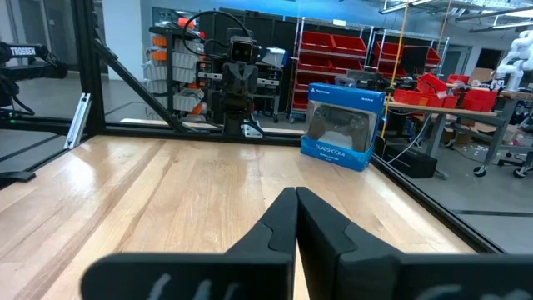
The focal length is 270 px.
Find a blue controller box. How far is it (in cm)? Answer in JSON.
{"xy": [345, 108], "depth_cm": 62.3}
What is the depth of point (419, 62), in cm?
341.4
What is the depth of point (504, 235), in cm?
185.6
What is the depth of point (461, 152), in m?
3.604
